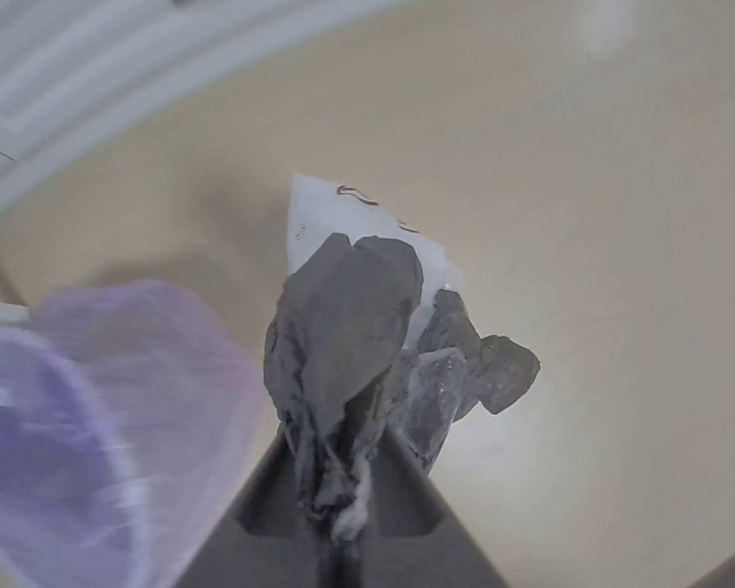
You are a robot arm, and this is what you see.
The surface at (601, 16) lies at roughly 0.441 m from the camera.
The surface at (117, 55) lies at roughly 0.293 m from the camera.
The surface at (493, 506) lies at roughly 0.400 m from the camera.
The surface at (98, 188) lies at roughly 0.432 m from the camera.
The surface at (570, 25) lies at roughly 0.439 m from the camera.
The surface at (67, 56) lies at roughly 0.253 m from the camera.
